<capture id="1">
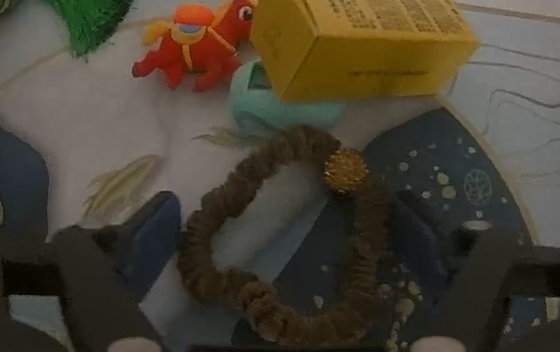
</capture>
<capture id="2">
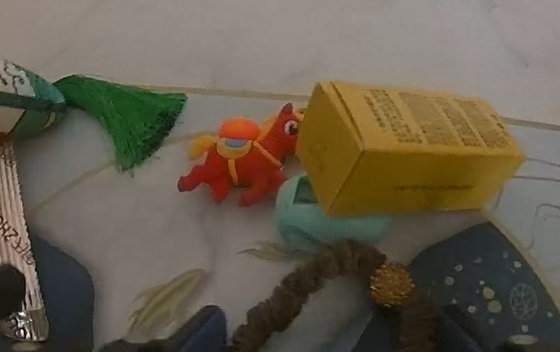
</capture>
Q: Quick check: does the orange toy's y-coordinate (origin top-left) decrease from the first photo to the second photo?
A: No
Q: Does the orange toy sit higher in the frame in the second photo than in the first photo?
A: No
